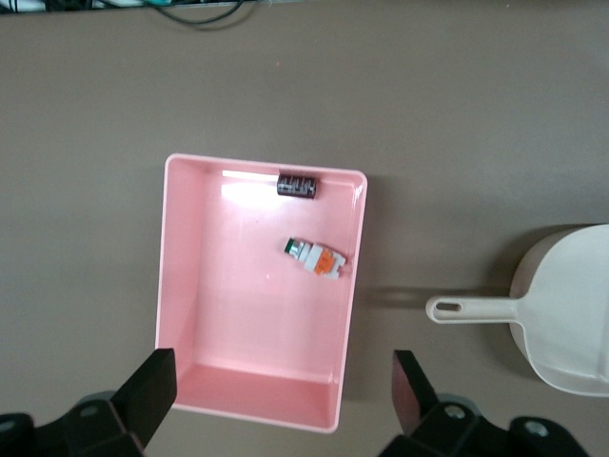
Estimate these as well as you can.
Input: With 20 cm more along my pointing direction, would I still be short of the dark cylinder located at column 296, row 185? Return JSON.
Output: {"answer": true}
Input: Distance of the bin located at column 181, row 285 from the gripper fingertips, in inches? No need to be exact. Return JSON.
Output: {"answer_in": 15}
